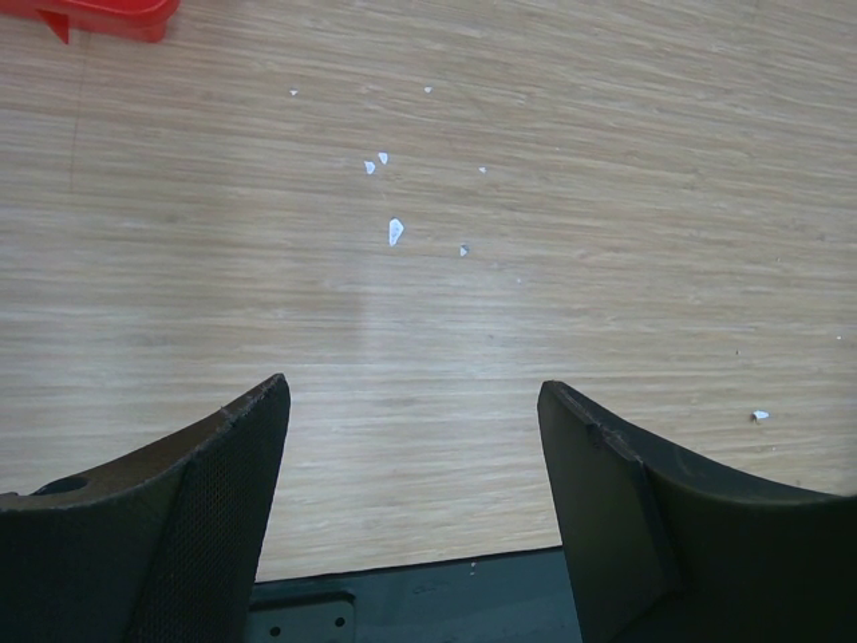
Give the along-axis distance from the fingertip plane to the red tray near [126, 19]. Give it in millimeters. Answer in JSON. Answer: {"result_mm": 148}
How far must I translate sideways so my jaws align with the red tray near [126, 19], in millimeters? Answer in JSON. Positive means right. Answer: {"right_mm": -117}
